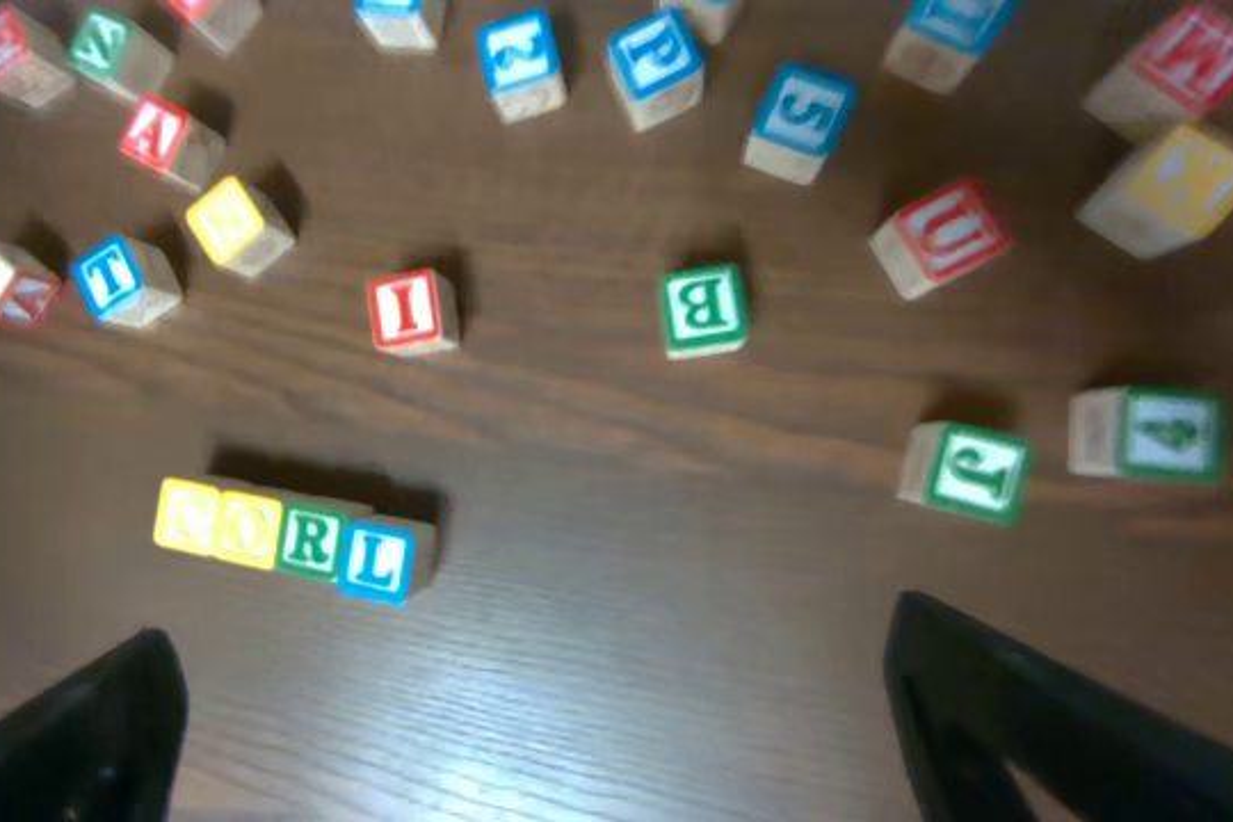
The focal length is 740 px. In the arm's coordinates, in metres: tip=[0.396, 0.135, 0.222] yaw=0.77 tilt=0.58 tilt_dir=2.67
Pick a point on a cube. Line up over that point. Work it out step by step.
Cube: pixel (966, 464)
Going straight down, the gripper lands at: (623, 549)
Error right in the image ≈ 0.124 m
Error up in the image ≈ 0.034 m
Image right, in the arm's axes = (cos(yaw), sin(yaw)) = (cos(0.77), sin(0.77)) = (0.718, 0.696)
Image up, in the arm's axes = (-sin(yaw), cos(yaw)) = (-0.696, 0.718)
Move = error right × image right + error up × image up = 0.124 × (0.718, 0.696) + 0.034 × (-0.696, 0.718) = (0.065, 0.111) m
Target = tip + move = (0.396, 0.135) + (0.065, 0.111) = (0.461, 0.246) m
Distance to move = √(0.065² + 0.111²) = 0.129 m
Already lined up (within 0.02 m)? 0.129 ≥ 0.02, so no
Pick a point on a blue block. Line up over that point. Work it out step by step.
Blue block: pixel (514, 37)
Going straight down, the gripper lands at: (623, 549)
Error right in the image ≈ -0.039 m
Error up in the image ≈ 0.209 m
Image right, in the arm's axes = (cos(yaw), sin(yaw)) = (cos(0.77), sin(0.77)) = (0.718, 0.696)
Image up, in the arm's axes = (-sin(yaw), cos(yaw)) = (-0.696, 0.718)
Move = error right × image right + error up × image up = -0.039 × (0.718, 0.696) + 0.209 × (-0.696, 0.718) = (-0.173, 0.123) m
Target = tip + move = (0.396, 0.135) + (-0.173, 0.123) = (0.223, 0.258) m
Distance to move = √((-0.173)² + 0.123²) = 0.212 m
Already lined up (within 0.02 m)? 0.212 ≥ 0.02, so no
